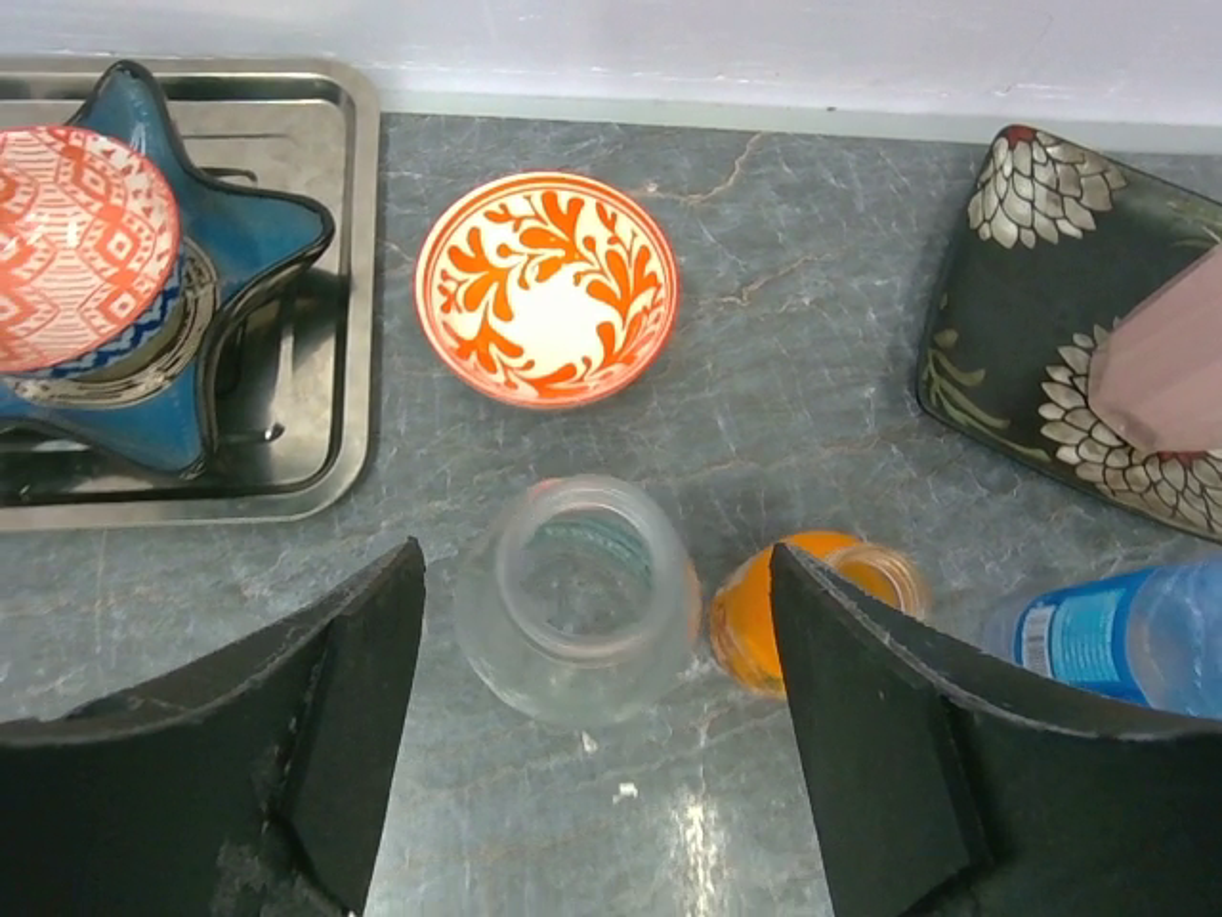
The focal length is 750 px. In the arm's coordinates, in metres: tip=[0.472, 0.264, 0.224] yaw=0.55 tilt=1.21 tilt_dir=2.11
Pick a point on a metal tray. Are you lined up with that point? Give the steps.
Metal tray: at (291, 125)
Going straight down, the gripper lands at: (582, 657)
Error right in the image ≈ -0.163 m
Error up in the image ≈ 0.279 m
Image right, in the arm's axes = (cos(yaw), sin(yaw)) = (cos(0.55), sin(0.55)) = (0.853, 0.523)
Image up, in the arm's axes = (-sin(yaw), cos(yaw)) = (-0.523, 0.853)
Move = error right × image right + error up × image up = -0.163 × (0.853, 0.523) + 0.279 × (-0.523, 0.853) = (-0.285, 0.153) m
Goal = tip + move = (0.472, 0.264) + (-0.285, 0.153) = (0.187, 0.417) m
Length of the move = √((-0.285)² + 0.153²) = 0.323 m
Lined up (within 0.02 m)? 0.323 ≥ 0.02, so no
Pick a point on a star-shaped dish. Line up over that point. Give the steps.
Star-shaped dish: at (149, 415)
Going straight down, the gripper lands at: (582, 657)
Error right in the image ≈ -0.191 m
Error up in the image ≈ 0.098 m
Image right, in the arm's axes = (cos(yaw), sin(yaw)) = (cos(0.55), sin(0.55)) = (0.853, 0.523)
Image up, in the arm's axes = (-sin(yaw), cos(yaw)) = (-0.523, 0.853)
Move = error right × image right + error up × image up = -0.191 × (0.853, 0.523) + 0.098 × (-0.523, 0.853) = (-0.214, -0.016) m
Goal = tip + move = (0.472, 0.264) + (-0.214, -0.016) = (0.258, 0.248) m
Length of the move = √((-0.214)² + (-0.016)²) = 0.215 m
Lined up already (within 0.02 m)? 0.215 ≥ 0.02, so no
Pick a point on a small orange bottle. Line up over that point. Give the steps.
Small orange bottle: at (881, 572)
Going straight down, the gripper lands at: (582, 657)
Error right in the image ≈ 0.096 m
Error up in the image ≈ 0.017 m
Image right, in the arm's axes = (cos(yaw), sin(yaw)) = (cos(0.55), sin(0.55)) = (0.853, 0.523)
Image up, in the arm's axes = (-sin(yaw), cos(yaw)) = (-0.523, 0.853)
Move = error right × image right + error up × image up = 0.096 × (0.853, 0.523) + 0.017 × (-0.523, 0.853) = (0.073, 0.065) m
Goal = tip + move = (0.472, 0.264) + (0.073, 0.065) = (0.545, 0.329) m
Length of the move = √(0.073² + 0.065²) = 0.098 m
Lined up already (within 0.02 m)? 0.098 ≥ 0.02, so no
